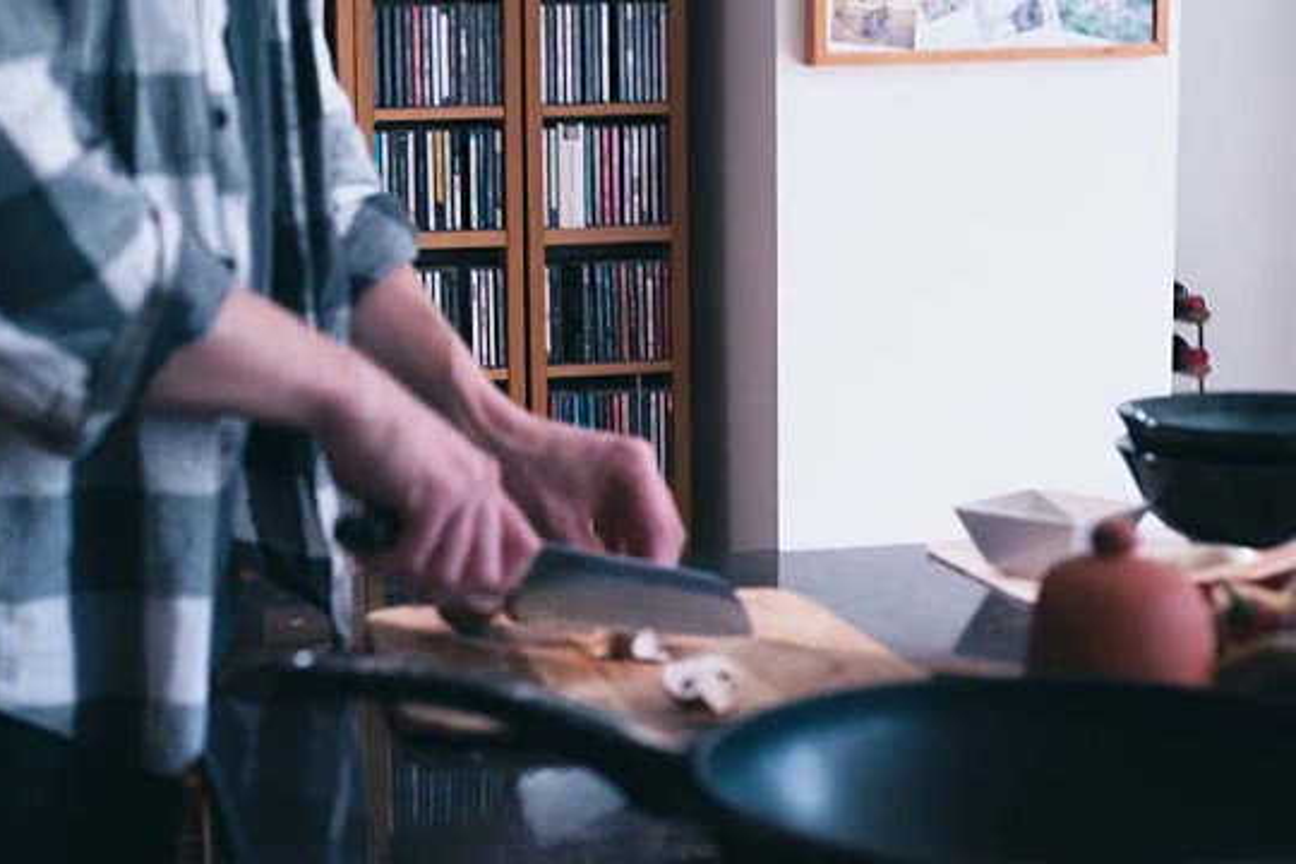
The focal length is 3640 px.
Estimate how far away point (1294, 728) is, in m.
1.65
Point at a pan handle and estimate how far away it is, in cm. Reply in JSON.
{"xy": [493, 699], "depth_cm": 167.2}
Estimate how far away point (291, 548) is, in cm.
240.4
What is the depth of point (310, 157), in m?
2.42
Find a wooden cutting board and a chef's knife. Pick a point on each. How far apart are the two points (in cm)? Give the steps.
Wooden cutting board: pixel (632, 685), depth ≈ 228.3 cm
Chef's knife: pixel (591, 586), depth ≈ 226.7 cm
Offset across the image ≈ 6.8 cm
Depth offset = 228.3 - 226.7 = 1.6 cm
Total distance = √(offset across the image² + depth offset²) = √(6.8² + 1.6²) = 7.0 cm
